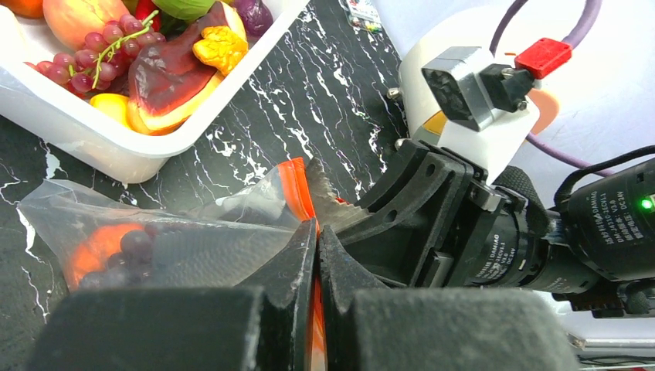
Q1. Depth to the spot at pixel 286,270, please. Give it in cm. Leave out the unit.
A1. 9.0

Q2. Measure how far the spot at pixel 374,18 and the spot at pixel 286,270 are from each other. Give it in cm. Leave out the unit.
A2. 83.1

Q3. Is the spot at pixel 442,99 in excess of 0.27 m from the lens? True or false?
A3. false

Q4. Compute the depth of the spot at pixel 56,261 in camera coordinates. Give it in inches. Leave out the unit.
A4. 12.4

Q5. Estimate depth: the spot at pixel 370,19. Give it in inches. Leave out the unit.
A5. 30.7

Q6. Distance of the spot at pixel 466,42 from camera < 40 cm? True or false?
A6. false

